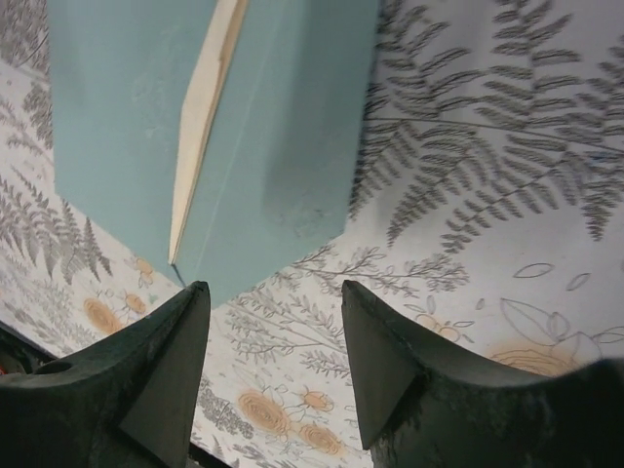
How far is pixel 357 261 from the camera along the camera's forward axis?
184 mm

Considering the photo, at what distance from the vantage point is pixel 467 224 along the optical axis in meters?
0.155

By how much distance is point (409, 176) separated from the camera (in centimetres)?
15.5

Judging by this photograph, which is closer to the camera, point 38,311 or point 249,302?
point 249,302

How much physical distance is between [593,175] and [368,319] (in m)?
0.082

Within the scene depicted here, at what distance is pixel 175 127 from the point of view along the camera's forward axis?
0.187 meters

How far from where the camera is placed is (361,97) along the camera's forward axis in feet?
0.481

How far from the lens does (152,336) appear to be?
0.295 ft

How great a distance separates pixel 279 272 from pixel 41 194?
7.11 inches

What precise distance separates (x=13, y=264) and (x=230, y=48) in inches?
12.24

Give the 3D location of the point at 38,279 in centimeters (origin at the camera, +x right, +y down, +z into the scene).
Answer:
(-23.1, 3.8, 33.6)

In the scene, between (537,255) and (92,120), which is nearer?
(537,255)

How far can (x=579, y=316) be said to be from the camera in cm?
15.5

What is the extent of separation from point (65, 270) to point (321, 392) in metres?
0.213

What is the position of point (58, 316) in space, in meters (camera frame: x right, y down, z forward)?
(-0.227, 0.074, 0.355)

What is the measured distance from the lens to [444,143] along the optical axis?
14.4 centimetres

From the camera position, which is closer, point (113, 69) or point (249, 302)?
point (113, 69)

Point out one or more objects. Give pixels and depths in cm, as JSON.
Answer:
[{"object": "envelope", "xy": [113, 128], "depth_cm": 20.5}, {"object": "letter strip", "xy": [202, 117], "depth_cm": 17.8}]
